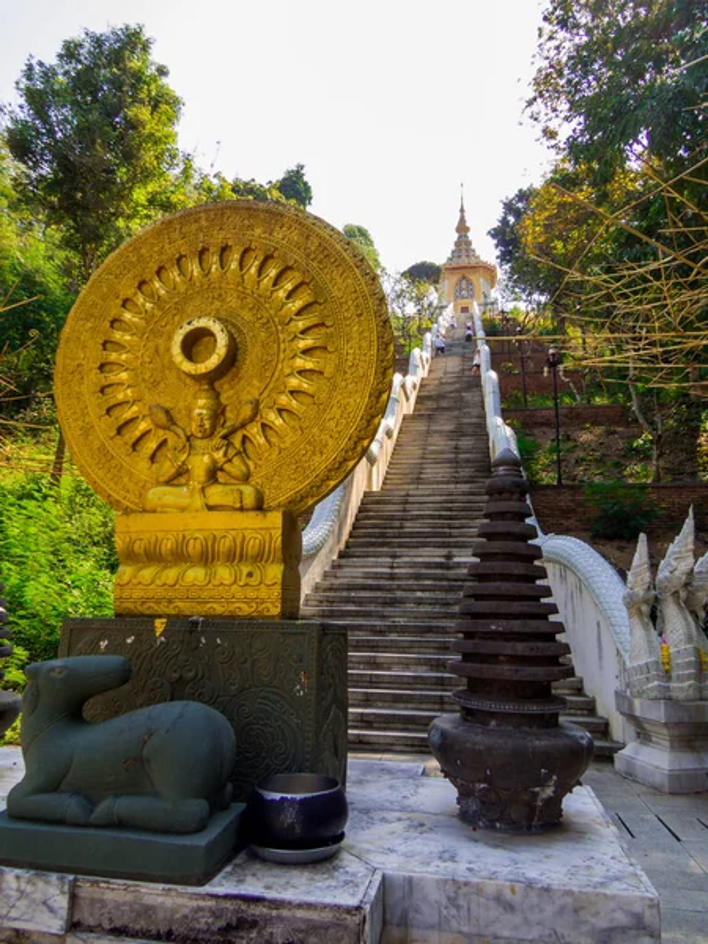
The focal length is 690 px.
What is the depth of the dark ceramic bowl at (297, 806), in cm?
267.2
